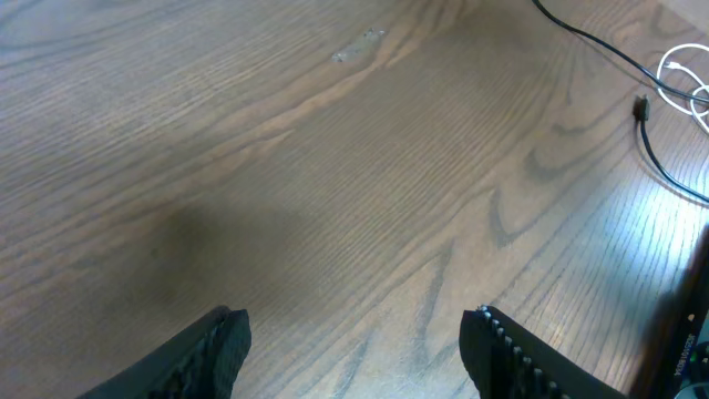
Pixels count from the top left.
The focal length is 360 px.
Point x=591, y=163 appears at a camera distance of 41 cm.
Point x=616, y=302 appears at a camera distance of 34 cm.
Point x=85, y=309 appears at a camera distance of 25 cm.
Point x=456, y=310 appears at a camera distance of 30 cm.
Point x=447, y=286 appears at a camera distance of 31 cm.
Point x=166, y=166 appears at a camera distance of 31 cm.
